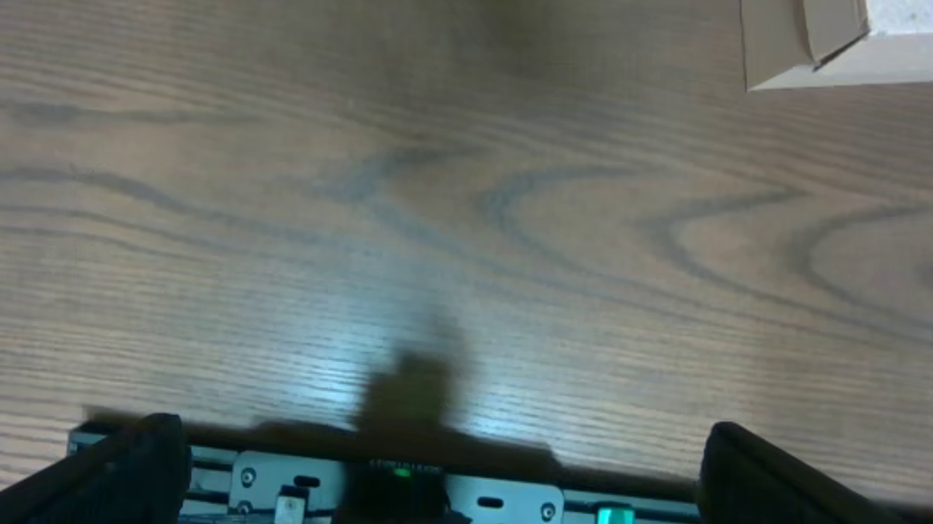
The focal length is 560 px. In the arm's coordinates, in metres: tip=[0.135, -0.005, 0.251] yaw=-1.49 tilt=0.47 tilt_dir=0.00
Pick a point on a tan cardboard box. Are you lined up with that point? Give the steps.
Tan cardboard box: at (860, 11)
Spot straight below the gripper: (422, 309)
Gap right in the image ≈ 0.209 m
Gap up in the image ≈ 0.154 m
Image right, in the arm's axes = (cos(yaw), sin(yaw)) = (cos(-1.49), sin(-1.49)) = (0.081, -0.997)
Image up, in the arm's axes = (-sin(yaw), cos(yaw)) = (0.997, 0.081)
Move = gap right × image right + gap up × image up = 0.209 × (0.081, -0.997) + 0.154 × (0.997, 0.081) = (0.170, -0.196) m
Goal = tip + move = (0.135, -0.005) + (0.170, -0.196) = (0.305, -0.201) m
Distance to move = √(0.170² + (-0.196)²) = 0.259 m
Lined up (within 0.02 m)? 0.259 ≥ 0.02, so no
